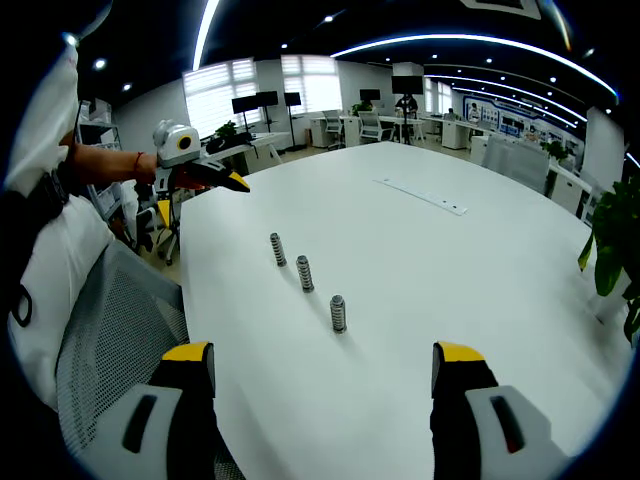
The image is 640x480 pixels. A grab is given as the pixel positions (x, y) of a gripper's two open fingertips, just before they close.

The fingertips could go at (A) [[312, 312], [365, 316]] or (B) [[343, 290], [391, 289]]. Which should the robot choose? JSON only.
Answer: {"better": "A", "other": "misses"}

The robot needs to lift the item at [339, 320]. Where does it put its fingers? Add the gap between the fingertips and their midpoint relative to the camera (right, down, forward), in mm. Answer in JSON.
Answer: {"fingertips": [[328, 301], [350, 331]], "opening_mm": 50, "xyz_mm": [17, 76, 229]}

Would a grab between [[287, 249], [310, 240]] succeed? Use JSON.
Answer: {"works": false, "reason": "misses"}

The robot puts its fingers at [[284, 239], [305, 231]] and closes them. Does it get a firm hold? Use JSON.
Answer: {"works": false, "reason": "misses"}

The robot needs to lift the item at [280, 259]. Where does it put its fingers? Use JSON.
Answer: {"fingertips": [[263, 249], [294, 251]]}

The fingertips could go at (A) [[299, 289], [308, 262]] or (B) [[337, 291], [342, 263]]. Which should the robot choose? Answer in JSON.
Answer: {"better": "A", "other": "misses"}

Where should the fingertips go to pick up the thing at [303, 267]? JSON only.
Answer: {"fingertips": [[286, 285], [322, 265]]}

